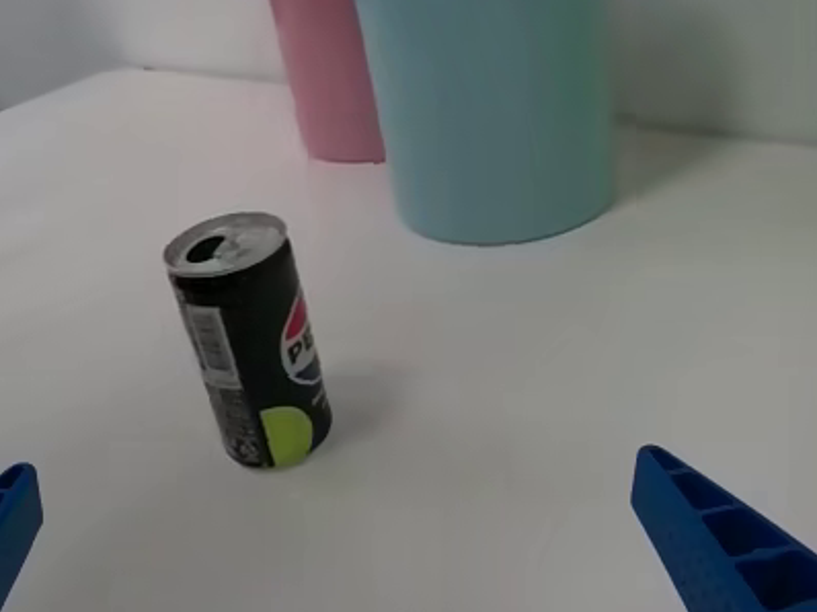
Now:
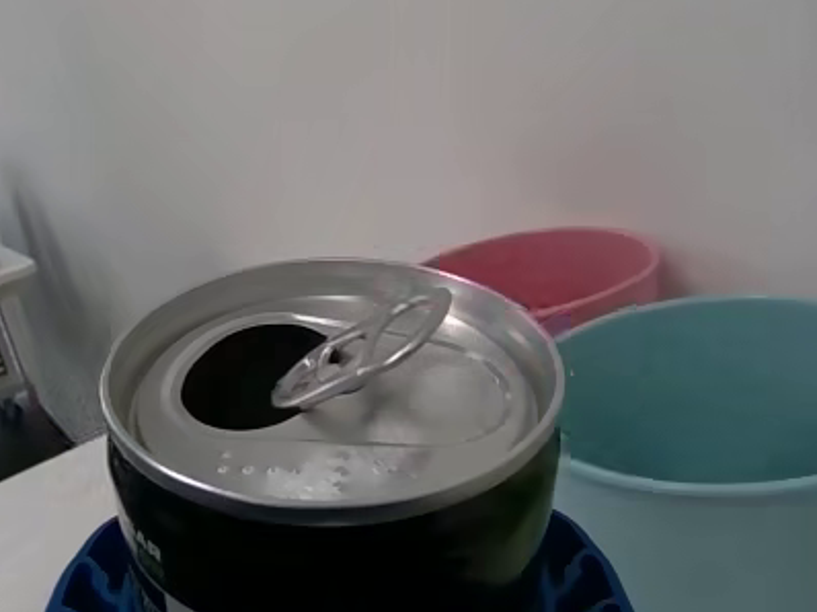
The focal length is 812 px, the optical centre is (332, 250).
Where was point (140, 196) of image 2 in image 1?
out of view
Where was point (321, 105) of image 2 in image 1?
out of view
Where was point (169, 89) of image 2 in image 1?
out of view
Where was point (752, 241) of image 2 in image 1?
out of view
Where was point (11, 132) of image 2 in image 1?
out of view
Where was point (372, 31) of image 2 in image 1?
out of view
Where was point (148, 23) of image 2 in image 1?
out of view
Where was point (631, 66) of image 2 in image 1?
out of view
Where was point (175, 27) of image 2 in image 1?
out of view
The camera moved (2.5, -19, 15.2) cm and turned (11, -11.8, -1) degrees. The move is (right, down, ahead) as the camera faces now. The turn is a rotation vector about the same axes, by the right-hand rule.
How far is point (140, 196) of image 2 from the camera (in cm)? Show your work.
In image 1: out of view, so can't triangulate
Depth by eye: about 131.1 cm
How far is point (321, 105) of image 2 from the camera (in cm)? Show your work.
In image 1: out of view, so can't triangulate
Depth by eye: about 78.8 cm
